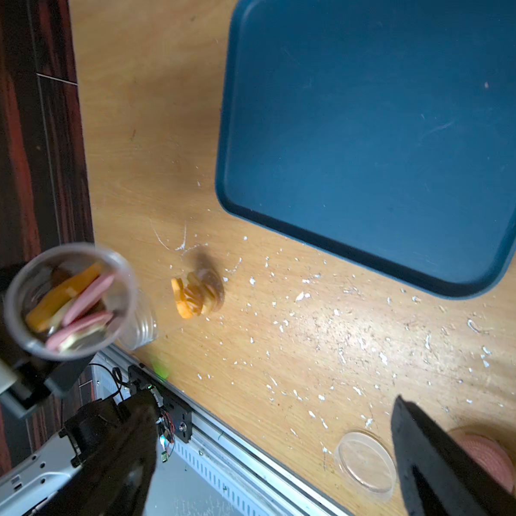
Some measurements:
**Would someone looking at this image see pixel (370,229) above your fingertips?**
Yes.

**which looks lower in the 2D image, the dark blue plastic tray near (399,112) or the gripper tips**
In the 2D image, the gripper tips appear lower than the dark blue plastic tray near (399,112).

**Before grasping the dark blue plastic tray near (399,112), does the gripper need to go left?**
No

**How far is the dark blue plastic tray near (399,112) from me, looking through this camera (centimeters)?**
I'd say 23.9 centimetres.

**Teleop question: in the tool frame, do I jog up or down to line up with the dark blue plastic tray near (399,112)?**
Go up.

